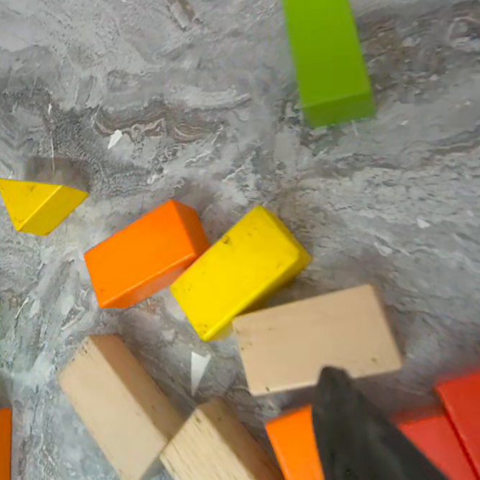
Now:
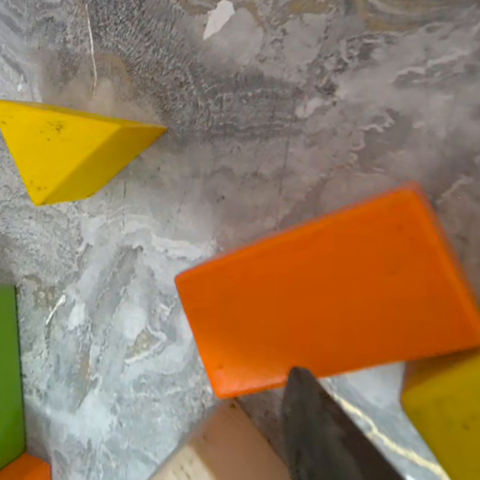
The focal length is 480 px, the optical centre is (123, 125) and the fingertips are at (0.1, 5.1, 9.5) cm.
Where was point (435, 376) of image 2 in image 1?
[181, 274]
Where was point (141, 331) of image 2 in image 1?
[71, 308]
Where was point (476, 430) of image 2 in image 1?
[192, 290]
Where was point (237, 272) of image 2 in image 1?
[110, 245]
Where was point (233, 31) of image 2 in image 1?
[121, 144]
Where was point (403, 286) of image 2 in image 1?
[168, 237]
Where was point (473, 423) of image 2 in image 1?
[191, 287]
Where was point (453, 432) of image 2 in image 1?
[185, 293]
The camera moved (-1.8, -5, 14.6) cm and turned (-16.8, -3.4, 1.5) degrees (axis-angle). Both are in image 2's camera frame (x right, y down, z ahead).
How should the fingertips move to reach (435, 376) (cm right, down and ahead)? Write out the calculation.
Match in image 1: (181, 274)
Lens distortion: small
With the camera's turn undone = (181, 274) rotated by (16.8, 3.4, -1.5) degrees = (209, 127)
Parallax in y = 127 - 376 = -249 px
Pixels from centre = 127 - 125 = 2 px
Depth = (focal length * move down - pixels from centre * move ahead) / parallax = (480 * (-5) - 2 * 14.6) / (-249) = (-2400 - 29.2) / (-249) = -2429.2 / (-249) = 9.8 cm
Right of the camera: about 6.4 cm
Down from the camera: about 4.8 cm
Offset = (right, down, depth) - fingertips = (6.4, 4.8, 9.8) - (0.1, 5.1, 9.5) = (6.3, -0.3, 0.3) cm
Between the fingers? no
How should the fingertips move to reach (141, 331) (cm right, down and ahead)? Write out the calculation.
Match in image 1: (71, 308)
Lens distortion: small
With the camera's turn undone = (71, 308) rotated by (16.8, 3.4, -1.5) degrees = (105, 160)
Parallax in y = 160 - 331 = -171 px
Pixels from centre = 160 - 125 = 35 px
Depth = (focal length * move down - pixels from centre * move ahead) / parallax = (480 * (-5) - 35 * 14.6) / (-171) = (-2400 - 511) / (-171) = -2911 / (-171) = 17.0 cm
Right of the camera: about 0.7 cm
Down from the camera: about 6.8 cm
Offset = (right, down, depth) - fingertips = (0.7, 6.8, 17.0) - (0.1, 5.1, 9.5) = (0.6, 1.7, 7.5) cm
Between the fingers? no
